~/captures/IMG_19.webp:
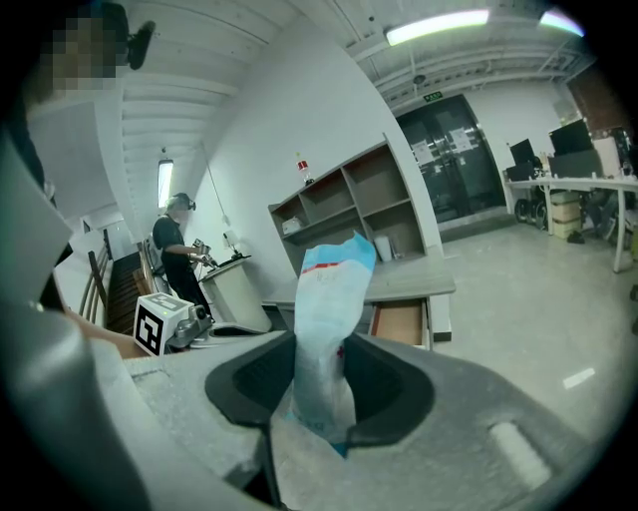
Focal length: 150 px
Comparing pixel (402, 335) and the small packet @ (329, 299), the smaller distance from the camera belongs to the small packet @ (329, 299).
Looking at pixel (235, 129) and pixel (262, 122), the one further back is pixel (235, 129).
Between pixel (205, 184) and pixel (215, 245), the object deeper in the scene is pixel (215, 245).
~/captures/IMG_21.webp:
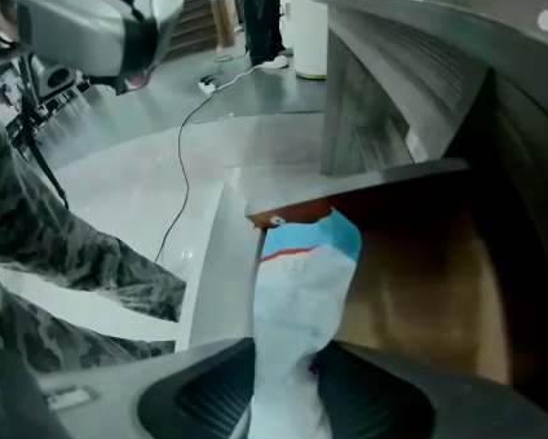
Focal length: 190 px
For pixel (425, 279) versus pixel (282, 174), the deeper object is pixel (282, 174).
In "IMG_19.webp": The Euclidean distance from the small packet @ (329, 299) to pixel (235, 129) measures 1912 mm.
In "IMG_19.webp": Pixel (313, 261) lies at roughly 102 mm from the camera.
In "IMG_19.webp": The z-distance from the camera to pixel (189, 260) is 1187 mm.
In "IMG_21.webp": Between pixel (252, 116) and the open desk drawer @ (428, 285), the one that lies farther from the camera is pixel (252, 116).
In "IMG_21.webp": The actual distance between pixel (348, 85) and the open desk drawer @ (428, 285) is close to 691 mm.
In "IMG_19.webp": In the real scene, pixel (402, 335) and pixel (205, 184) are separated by 2696 mm, point to point.
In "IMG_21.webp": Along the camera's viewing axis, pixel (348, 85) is 568 mm out.
